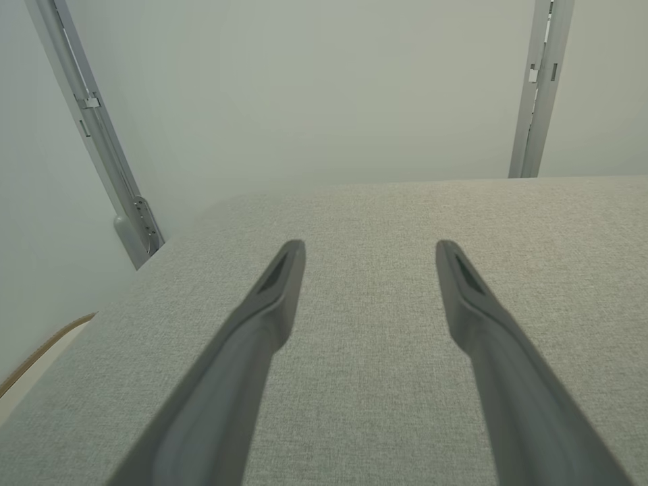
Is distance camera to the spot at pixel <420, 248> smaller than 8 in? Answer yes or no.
No
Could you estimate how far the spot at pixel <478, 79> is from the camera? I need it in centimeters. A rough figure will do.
About 67 cm
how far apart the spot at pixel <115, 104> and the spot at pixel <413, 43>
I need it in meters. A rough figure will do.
About 0.70 m
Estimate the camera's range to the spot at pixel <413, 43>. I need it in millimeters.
About 649 mm
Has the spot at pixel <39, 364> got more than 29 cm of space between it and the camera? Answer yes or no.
Yes
